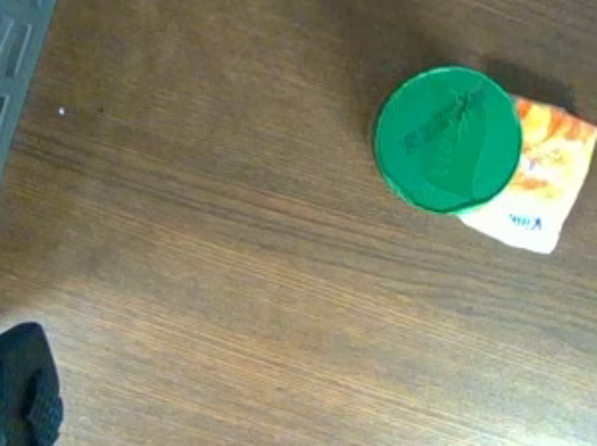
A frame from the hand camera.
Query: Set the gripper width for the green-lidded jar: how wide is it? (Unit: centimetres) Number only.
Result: 6.5
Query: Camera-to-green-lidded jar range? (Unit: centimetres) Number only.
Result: 28.6
